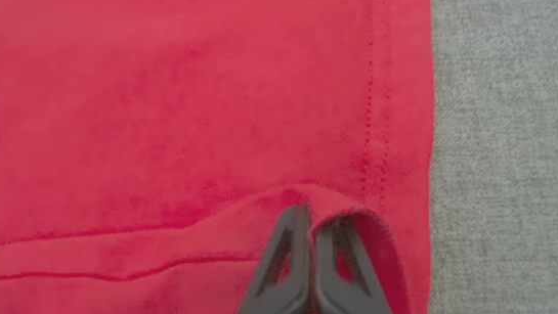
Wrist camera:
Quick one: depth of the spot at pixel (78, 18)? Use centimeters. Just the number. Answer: 16.3
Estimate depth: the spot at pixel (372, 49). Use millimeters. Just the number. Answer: 150
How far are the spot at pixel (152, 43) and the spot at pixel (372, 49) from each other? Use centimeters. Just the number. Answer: 6.5
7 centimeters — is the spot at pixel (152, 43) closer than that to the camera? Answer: Nope.
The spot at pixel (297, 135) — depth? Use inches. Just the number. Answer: 5.5
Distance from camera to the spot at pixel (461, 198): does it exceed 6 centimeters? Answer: Yep.
